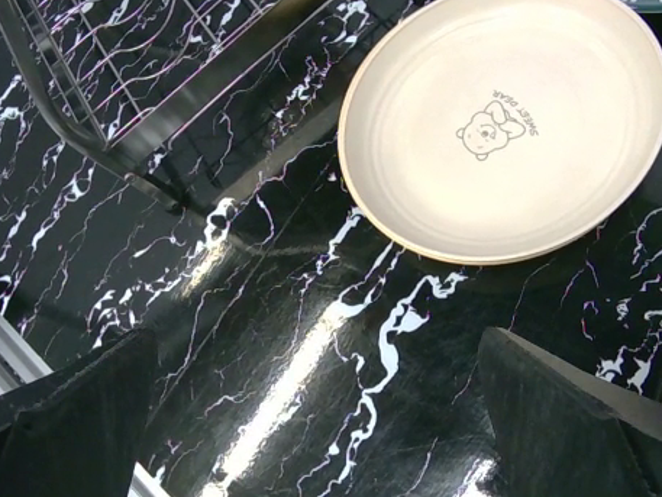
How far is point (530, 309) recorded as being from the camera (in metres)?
0.350

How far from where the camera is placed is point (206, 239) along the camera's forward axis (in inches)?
17.65

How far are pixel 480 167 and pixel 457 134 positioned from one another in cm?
3.0

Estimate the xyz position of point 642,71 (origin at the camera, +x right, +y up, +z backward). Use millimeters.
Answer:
(182, 103, -335)

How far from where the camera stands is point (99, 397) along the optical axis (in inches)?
4.30

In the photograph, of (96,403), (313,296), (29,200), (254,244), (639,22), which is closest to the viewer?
(96,403)

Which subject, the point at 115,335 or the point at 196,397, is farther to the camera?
the point at 115,335

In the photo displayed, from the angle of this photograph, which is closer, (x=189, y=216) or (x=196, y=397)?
(x=196, y=397)

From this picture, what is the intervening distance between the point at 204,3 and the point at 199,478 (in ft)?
1.346

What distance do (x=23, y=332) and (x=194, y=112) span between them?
0.819 ft

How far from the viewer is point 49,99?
32.7 cm

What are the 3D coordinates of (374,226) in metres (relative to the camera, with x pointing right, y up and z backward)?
(0.030, 0.015, -0.403)

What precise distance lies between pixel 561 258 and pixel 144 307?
0.311 metres

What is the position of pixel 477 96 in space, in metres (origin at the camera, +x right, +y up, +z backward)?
(0.099, 0.103, -0.389)

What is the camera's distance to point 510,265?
363mm

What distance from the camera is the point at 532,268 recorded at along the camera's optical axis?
0.358m

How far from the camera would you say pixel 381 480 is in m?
0.351

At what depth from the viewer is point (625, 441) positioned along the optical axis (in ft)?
0.256

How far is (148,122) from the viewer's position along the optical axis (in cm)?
40.2

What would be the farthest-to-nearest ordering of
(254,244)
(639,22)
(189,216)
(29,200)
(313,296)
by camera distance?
(29,200), (189,216), (254,244), (313,296), (639,22)

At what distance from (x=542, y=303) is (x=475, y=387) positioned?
6.6 centimetres

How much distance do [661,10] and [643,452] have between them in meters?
0.372

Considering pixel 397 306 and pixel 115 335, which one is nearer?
pixel 397 306
